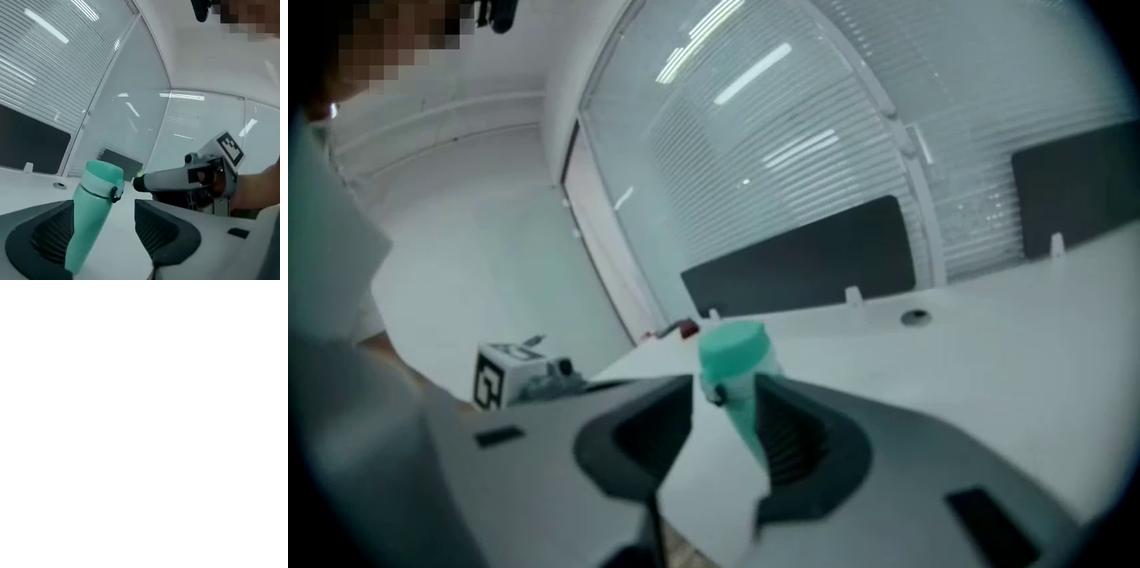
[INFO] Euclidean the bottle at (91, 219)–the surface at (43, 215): 100 mm
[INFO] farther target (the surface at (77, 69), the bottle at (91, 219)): the surface at (77, 69)
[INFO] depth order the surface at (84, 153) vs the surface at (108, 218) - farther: the surface at (84, 153)
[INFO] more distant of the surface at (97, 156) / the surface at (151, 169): the surface at (151, 169)
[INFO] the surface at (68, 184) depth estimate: 484 mm
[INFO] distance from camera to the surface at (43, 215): 42 mm
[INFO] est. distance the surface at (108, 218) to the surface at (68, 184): 289 mm
